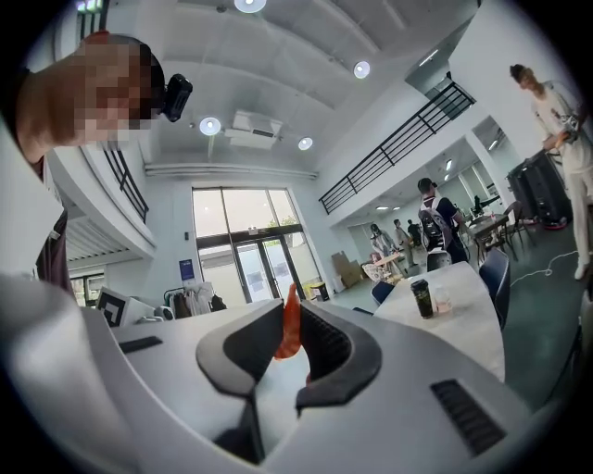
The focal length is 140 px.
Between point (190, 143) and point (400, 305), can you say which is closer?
point (400, 305)

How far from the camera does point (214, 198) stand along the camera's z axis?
3.915m

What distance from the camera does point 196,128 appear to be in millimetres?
2825

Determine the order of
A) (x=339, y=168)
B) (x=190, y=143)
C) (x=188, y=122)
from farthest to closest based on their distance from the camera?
(x=339, y=168), (x=190, y=143), (x=188, y=122)

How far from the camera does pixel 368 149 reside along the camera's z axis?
3772mm

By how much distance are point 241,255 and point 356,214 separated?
4.463 meters

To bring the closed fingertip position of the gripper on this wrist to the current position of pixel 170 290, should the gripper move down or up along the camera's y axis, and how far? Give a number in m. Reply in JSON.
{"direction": "down", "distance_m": 1.126}

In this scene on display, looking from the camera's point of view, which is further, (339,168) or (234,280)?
(339,168)

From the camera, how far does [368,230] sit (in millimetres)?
6694

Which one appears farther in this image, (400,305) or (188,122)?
(188,122)

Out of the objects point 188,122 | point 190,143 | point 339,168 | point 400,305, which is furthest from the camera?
point 339,168

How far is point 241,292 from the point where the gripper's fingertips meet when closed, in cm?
391.3

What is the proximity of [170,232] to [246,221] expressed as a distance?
2133mm

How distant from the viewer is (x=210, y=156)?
348.7 cm

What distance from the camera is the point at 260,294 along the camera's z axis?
3.638 meters

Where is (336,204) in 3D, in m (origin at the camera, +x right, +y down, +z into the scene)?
(1.629, -1.160, 5.241)

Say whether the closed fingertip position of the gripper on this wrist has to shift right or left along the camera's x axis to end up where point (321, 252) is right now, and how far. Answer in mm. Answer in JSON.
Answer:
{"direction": "right", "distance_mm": 939}

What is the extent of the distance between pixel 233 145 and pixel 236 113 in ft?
3.732

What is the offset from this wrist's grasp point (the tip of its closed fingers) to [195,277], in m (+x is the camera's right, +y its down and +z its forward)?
(-2.301, 0.953, 2.642)

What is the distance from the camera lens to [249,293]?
351.8cm

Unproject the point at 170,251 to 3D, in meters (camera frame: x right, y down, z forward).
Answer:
(-2.936, 0.416, 2.653)

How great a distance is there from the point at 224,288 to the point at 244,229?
177.3 centimetres

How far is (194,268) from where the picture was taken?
280.7cm

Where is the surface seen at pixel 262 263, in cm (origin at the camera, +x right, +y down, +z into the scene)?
(-95.2, 87.3, 400.5)

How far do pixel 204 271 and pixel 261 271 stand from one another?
5.131ft

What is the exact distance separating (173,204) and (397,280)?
18.567 feet

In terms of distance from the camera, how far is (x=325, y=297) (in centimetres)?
397.1
